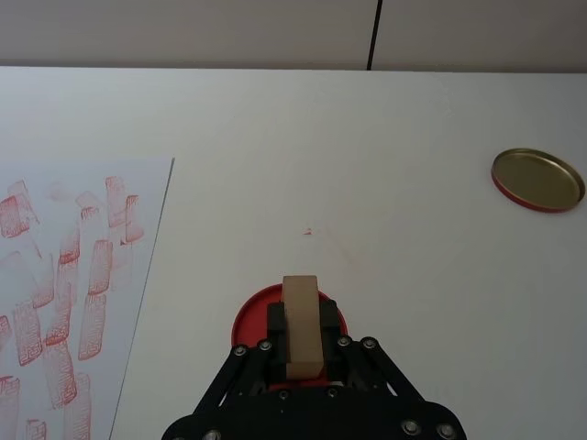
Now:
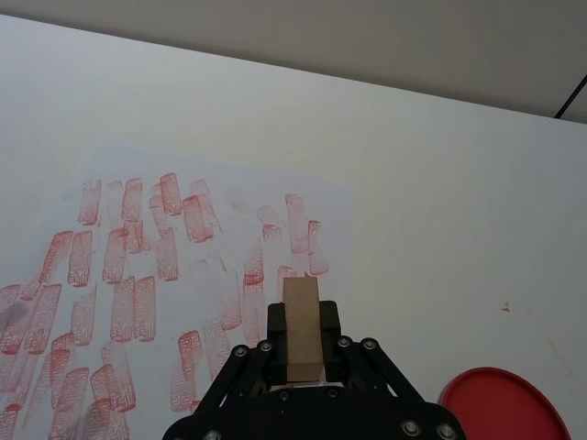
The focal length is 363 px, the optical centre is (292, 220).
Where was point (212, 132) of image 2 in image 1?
[32, 136]
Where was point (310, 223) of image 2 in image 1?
[128, 198]
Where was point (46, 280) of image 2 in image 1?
out of view
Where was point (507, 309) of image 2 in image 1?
[309, 233]
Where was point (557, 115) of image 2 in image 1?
[367, 67]
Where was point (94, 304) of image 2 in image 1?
out of view
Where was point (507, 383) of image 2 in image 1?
hidden
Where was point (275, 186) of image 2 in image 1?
[95, 173]
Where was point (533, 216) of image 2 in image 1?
[337, 152]
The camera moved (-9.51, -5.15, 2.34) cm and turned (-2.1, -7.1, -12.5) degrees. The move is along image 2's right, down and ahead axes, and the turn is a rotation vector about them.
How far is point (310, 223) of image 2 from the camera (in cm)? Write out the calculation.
Match in image 1: (128, 198)
Lens distortion: small
With the camera's turn undone = (128, 198) rotated by (2.1, 7.1, 12.5) degrees = (188, 157)
Parallax in x = 188 - 310 = -122 px
Pixels from centre = 188 - 292 = -104 px
Depth = (focal length * move right - pixels from centre * move ahead) / parallax = (363 * (-9.51) - (-104) * 2.34) / (-122) = (-3452.13 - (-243.36)) / (-122) = -3208.77 / (-122) = 26.3 cm
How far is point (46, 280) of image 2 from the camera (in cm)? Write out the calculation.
Match in image 1: out of view, so can't triangulate
Depth by eye ~ 22.6 cm
